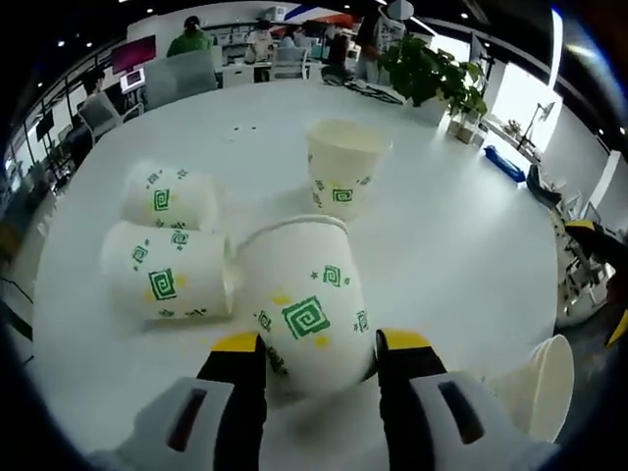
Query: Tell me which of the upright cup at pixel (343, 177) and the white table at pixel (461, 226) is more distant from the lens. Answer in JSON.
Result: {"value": "white table"}
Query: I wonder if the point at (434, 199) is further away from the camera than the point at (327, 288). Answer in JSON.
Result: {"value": true}
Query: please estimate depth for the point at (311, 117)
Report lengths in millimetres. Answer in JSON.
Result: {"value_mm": 398}
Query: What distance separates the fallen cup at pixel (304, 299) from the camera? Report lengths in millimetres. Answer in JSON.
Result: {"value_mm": 85}
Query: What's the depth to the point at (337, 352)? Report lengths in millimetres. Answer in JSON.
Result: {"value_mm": 77}
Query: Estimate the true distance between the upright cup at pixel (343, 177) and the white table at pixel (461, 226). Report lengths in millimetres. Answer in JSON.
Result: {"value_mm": 184}
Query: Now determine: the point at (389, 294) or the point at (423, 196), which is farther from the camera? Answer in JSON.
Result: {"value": "point at (423, 196)"}
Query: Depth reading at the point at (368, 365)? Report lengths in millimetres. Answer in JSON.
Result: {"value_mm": 82}
